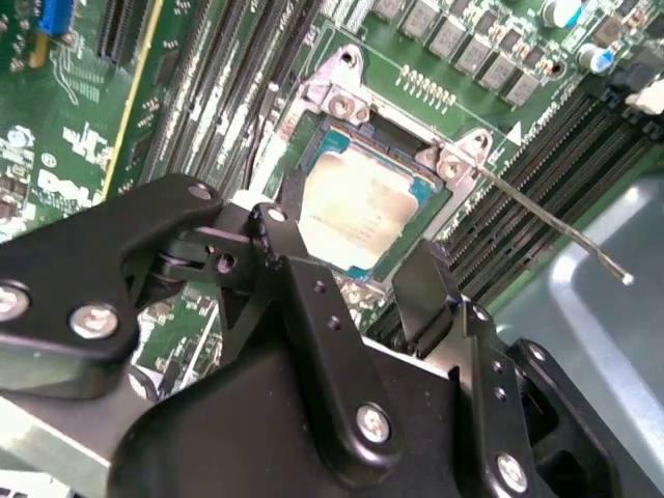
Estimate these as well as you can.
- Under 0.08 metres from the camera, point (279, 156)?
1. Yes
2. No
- 2. No
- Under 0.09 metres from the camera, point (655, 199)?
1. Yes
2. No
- 2. No
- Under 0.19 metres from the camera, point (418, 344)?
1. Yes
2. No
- 1. Yes
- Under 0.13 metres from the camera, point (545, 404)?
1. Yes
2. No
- 1. Yes
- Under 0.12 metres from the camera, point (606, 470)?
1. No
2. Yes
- 2. Yes
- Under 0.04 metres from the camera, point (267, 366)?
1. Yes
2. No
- 2. No
